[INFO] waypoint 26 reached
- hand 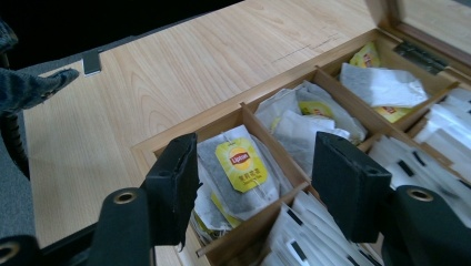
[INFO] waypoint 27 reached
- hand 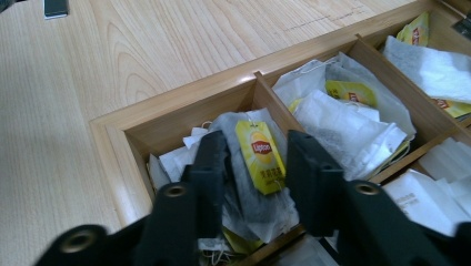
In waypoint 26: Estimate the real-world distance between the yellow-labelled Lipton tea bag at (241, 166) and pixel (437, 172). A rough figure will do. 11 centimetres
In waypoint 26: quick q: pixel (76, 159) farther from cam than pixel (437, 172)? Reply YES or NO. YES
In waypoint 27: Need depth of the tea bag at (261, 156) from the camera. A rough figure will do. 10 centimetres
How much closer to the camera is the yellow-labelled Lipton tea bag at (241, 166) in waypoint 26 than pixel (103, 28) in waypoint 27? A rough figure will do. 9 centimetres
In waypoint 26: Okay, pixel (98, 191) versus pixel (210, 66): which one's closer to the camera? pixel (98, 191)
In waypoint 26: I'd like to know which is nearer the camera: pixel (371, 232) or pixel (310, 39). pixel (371, 232)
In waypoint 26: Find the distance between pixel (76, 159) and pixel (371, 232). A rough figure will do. 26 centimetres
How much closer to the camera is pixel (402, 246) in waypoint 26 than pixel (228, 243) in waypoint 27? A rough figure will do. 3 centimetres
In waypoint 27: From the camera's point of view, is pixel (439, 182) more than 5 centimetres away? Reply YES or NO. YES
